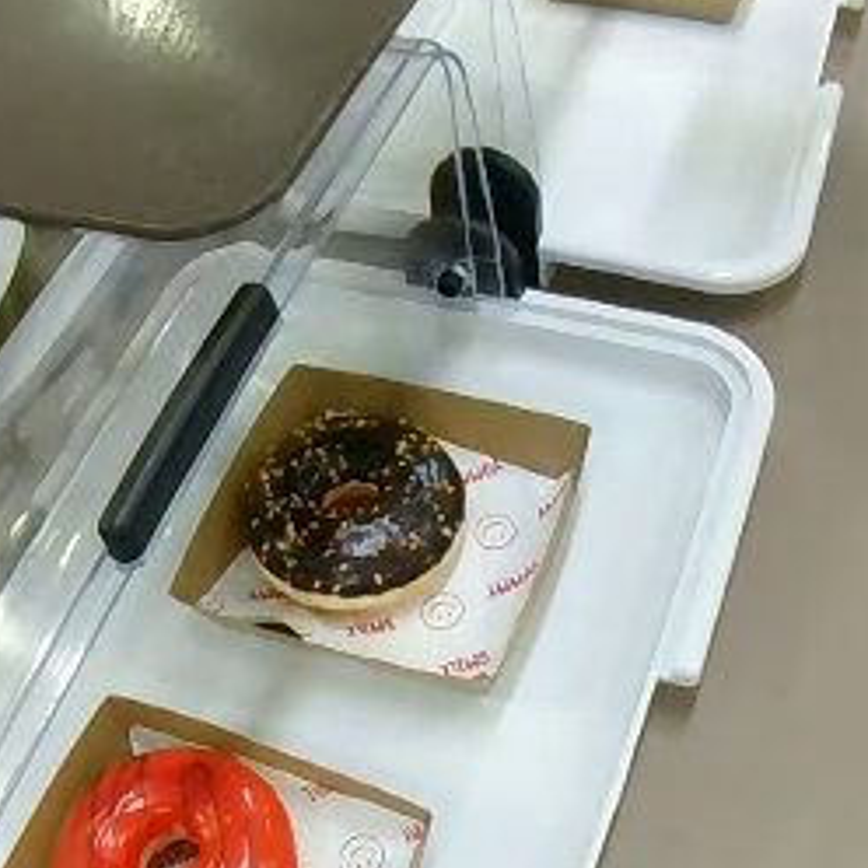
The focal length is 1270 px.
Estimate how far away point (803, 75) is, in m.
0.68
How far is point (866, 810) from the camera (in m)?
0.46
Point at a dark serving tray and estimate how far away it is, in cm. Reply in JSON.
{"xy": [61, 68], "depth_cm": 44.5}
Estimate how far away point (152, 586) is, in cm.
53.9
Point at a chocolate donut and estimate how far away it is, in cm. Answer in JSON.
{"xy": [358, 498], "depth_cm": 52.6}
